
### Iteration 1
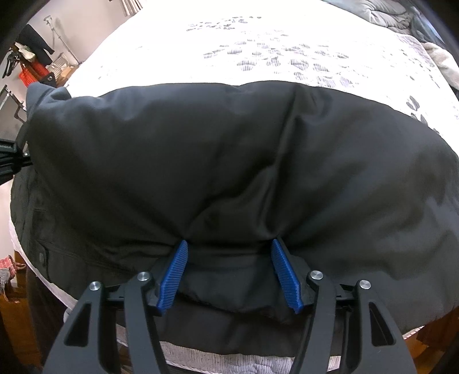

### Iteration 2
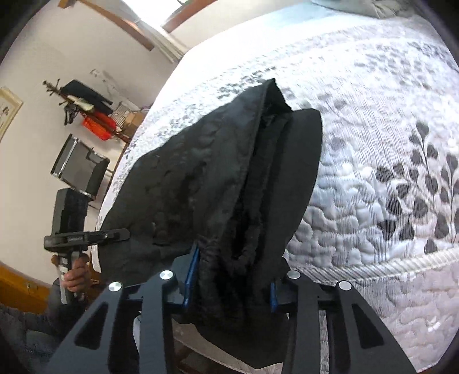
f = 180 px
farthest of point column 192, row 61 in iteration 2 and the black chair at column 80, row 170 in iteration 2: the black chair at column 80, row 170 in iteration 2
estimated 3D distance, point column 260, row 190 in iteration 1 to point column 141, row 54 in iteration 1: 385 millimetres
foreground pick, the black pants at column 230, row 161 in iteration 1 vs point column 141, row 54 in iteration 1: the black pants at column 230, row 161 in iteration 1
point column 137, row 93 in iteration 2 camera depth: 1544 millimetres
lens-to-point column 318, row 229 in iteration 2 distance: 157 millimetres
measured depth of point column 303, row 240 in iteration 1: 100 millimetres
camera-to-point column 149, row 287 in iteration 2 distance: 67 millimetres
